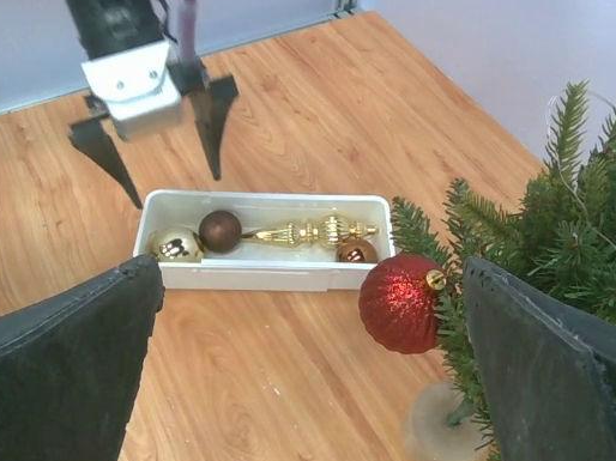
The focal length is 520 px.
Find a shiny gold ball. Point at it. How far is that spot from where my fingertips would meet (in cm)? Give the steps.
Where the fingertips would meet: pixel (312, 270), depth ~ 14.9 cm
Shiny gold ball: pixel (177, 247), depth ~ 54.9 cm
Ahead = object depth - fingertip depth = 54.9 - 14.9 = 40.0 cm
Right of the fingertips ~ -15.9 cm
Down from the fingertips ~ 2.4 cm
Straight-line distance = sqrt(ahead**2 + right**2 + down**2) = sqrt(40.0**2 + (-15.9)**2 + 2.4**2) = 43.1 cm
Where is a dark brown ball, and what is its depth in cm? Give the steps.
Location: (219, 231)
Opposite edges: (211, 213), (230, 250)
Size in the image = sqrt((230 - 211)**2 + (250 - 213)**2) = 42 px
Physical size ~ 4.7 cm
Distance = focal length * physical size / size in the image = 520 * 4.7 / 42 = 58.2 cm
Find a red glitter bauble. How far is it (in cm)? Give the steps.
Location: (403, 285)
Opposite edges: (393, 350), (407, 254)
Size in the image = sqrt((407 - 393)**2 + (350 - 254)**2) = 97 px
Physical size ~ 5.4 cm
Distance = focal length * physical size / size in the image = 520 * 5.4 / 97 = 28.9 cm
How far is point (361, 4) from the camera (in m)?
0.976
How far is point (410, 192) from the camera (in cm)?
69.1
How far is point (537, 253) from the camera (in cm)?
24.8
